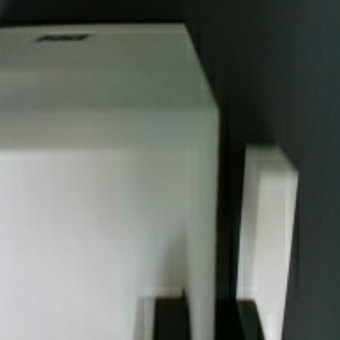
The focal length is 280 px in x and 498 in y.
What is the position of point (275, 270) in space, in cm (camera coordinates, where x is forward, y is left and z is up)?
(16.0, -6.1, -3.3)

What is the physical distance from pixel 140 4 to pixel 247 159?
84mm

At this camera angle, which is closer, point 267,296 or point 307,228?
point 267,296

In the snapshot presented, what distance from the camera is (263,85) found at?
0.560ft

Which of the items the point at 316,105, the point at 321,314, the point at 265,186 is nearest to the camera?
the point at 265,186

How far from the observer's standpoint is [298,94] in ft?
0.565

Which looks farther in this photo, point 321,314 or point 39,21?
point 321,314

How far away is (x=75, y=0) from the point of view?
0.529ft

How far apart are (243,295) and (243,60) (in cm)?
8.3

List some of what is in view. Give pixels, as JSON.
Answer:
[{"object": "housing", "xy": [81, 171]}]

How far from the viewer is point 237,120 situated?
174 mm

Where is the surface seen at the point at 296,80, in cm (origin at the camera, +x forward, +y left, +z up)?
(17.1, -7.8, 3.1)

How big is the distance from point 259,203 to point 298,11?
6.9cm

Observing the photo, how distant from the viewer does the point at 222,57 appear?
6.58 inches

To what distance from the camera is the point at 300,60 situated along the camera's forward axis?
168 mm

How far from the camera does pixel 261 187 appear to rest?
15.1 cm

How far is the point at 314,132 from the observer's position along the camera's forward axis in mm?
177

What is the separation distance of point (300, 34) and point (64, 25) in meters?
0.139
